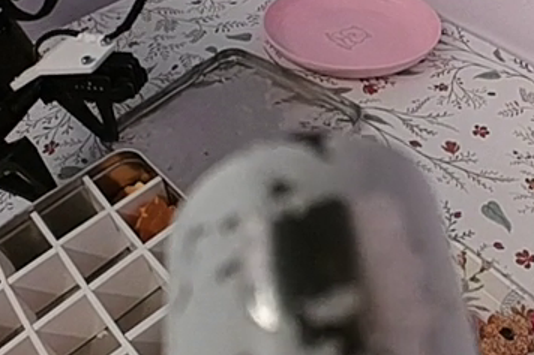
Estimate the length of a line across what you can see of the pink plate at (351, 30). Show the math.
Actual size ≈ 19.5 cm
Edge pixels: (264, 29), (440, 29)
Apparent size = 440 - 264 = 176 px
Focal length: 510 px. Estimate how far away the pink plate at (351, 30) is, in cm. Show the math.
Distance from the camera = focal length × actual size / apparent size = 510 × 19.5 / 176 = 56.5 cm
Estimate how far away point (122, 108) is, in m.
0.496
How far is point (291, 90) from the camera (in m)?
0.496
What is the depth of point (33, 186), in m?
0.341
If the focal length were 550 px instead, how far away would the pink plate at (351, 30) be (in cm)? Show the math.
Distance from the camera = focal length × actual size / apparent size = 550 × 19.5 / 176 = 60.9 cm
